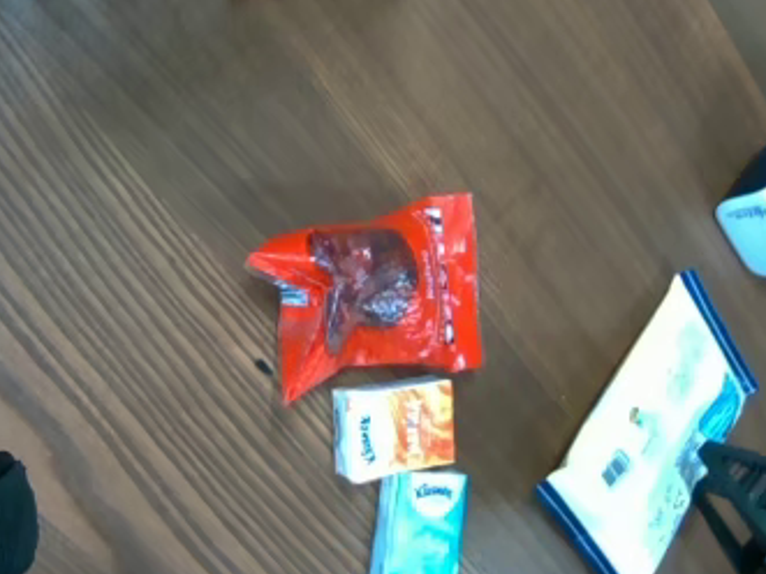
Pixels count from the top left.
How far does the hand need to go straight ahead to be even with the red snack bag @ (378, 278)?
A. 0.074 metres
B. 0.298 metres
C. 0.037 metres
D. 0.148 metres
B. 0.298 metres
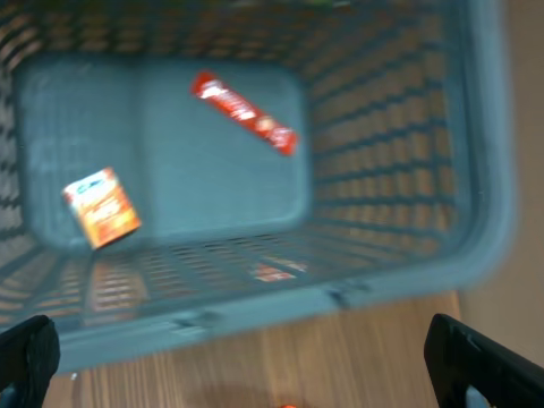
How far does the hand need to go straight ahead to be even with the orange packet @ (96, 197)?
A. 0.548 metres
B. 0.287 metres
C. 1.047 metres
B. 0.287 metres
